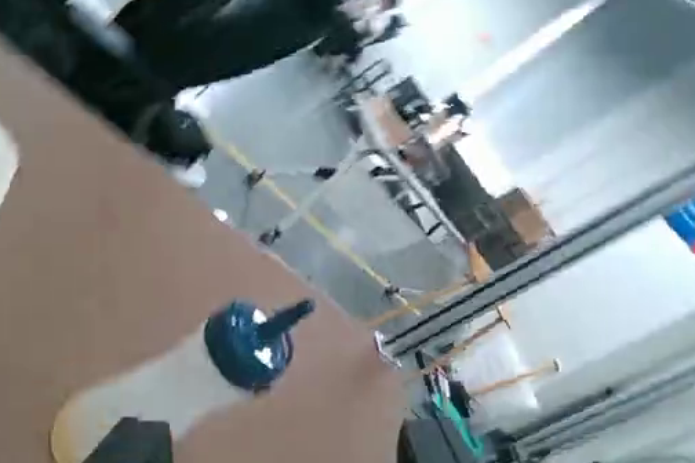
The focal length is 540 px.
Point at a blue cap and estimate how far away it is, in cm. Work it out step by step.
Position in the image: (250, 346)
Edge pixels: (258, 308), (260, 390)
Size in pixels = √((260 − 258)² + (390 − 308)²) = 82 px
Real size ≈ 4.9 cm
Distance = focal length × real size ÷ size in pixels = 540 × 4.9 ÷ 82 = 32.3 cm
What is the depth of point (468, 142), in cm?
543.5
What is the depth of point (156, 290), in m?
0.526
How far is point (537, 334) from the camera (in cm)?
359.5
